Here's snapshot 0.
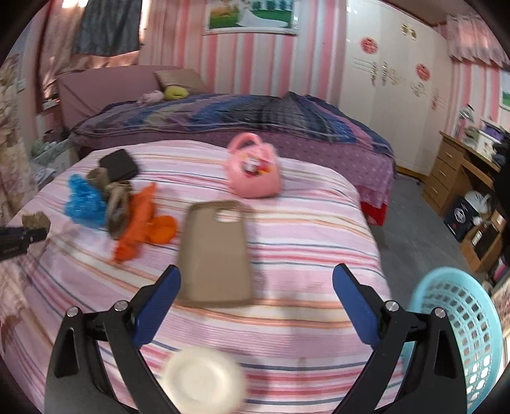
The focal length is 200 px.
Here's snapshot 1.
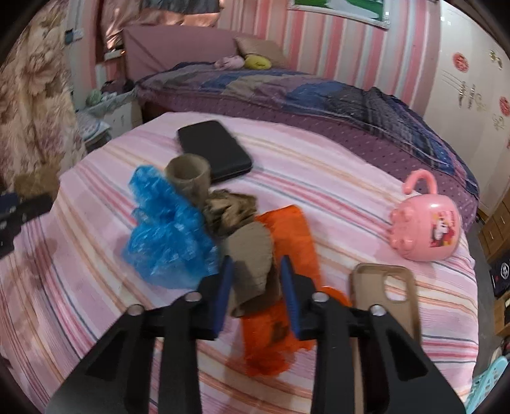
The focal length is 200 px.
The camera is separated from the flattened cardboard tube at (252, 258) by 12.1 cm.
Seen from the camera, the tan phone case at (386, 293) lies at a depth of 14.0 cm.
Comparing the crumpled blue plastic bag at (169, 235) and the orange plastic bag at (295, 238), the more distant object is the orange plastic bag.
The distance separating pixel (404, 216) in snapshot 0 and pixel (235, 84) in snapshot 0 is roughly 253.5 cm.
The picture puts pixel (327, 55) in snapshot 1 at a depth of 179.1 cm.
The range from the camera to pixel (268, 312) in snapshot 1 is 11.6 cm.
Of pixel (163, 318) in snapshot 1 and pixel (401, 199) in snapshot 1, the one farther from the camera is pixel (401, 199) in snapshot 1.
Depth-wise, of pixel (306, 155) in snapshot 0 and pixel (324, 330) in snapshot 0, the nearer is pixel (324, 330) in snapshot 0.
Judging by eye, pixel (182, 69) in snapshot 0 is 209.2 cm from the camera.
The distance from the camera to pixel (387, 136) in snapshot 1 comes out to 54.7 cm.
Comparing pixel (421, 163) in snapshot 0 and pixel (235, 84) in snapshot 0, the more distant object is pixel (235, 84) in snapshot 0.
